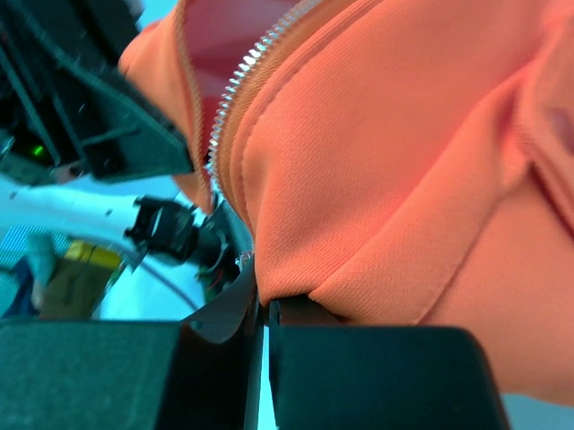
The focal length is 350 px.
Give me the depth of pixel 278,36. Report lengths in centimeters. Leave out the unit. 10.2
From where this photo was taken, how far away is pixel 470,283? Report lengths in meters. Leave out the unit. 0.096
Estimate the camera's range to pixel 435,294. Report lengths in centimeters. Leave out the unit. 9.2
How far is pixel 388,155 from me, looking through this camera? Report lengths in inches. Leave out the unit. 4.0
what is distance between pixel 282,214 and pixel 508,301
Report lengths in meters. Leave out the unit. 0.067
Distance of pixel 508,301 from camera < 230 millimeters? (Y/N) Y
